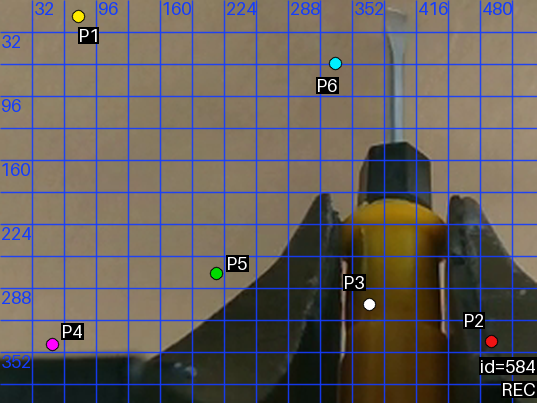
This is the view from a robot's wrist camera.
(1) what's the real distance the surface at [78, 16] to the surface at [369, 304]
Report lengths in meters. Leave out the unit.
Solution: 0.138
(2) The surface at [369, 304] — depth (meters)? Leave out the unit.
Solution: 0.119
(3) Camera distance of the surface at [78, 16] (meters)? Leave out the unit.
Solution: 0.223
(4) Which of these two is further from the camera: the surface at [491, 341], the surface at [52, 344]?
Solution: surface at [52, 344]
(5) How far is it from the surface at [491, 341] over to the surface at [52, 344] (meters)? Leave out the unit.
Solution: 0.181
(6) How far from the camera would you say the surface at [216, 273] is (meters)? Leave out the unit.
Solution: 0.231
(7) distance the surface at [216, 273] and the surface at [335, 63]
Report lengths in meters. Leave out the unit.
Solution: 0.066
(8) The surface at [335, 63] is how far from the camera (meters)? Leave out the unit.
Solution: 0.212
